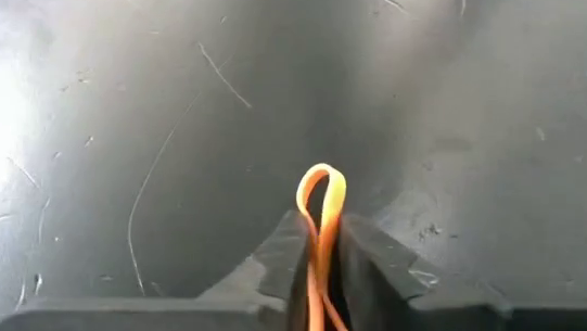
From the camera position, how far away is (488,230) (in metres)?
0.103

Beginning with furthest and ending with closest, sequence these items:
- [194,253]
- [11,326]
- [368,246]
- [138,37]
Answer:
[138,37] → [194,253] → [368,246] → [11,326]

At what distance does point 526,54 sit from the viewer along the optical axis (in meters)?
0.121

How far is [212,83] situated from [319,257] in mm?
68

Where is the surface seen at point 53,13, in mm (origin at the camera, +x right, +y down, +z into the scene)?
(-90, -57, 130)

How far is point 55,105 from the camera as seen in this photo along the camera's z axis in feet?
0.386

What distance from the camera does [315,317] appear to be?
0.094 m

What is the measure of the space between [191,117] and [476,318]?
99mm

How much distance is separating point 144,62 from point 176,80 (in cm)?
1.4

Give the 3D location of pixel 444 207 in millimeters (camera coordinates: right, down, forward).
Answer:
(45, 13, 105)

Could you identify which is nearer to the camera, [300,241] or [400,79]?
[300,241]

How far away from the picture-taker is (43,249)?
0.103m

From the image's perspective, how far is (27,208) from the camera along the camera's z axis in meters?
0.107

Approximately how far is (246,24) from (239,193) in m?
0.063

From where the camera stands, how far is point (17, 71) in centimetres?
12.2

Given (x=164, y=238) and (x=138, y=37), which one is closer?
(x=164, y=238)

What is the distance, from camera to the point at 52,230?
104 millimetres

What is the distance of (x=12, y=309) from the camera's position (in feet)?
0.321

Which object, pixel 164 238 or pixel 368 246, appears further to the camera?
pixel 164 238

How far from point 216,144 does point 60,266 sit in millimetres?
58

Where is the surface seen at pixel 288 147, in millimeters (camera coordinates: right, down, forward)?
(-2, -6, 112)

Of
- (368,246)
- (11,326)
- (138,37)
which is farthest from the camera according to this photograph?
(138,37)

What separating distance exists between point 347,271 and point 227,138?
0.181 feet
